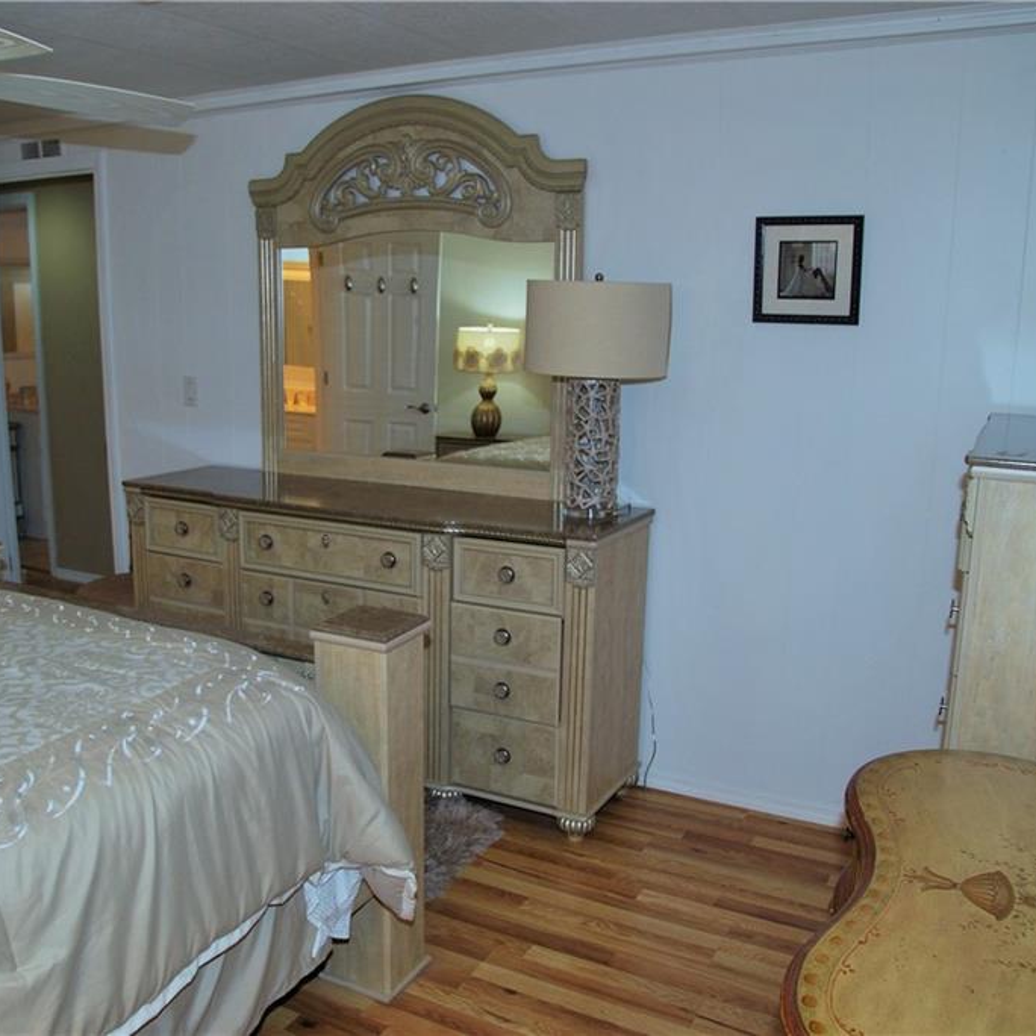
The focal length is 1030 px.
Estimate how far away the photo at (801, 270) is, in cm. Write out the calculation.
Endpoints: (753, 269), (862, 269)
Actual span ≈ 31.5 cm
Span in pixels = 862 - 753 = 109 px
Distance = focal length · actual span / span in pixels = 1030 · 31.5 / 109 = 297.7 cm
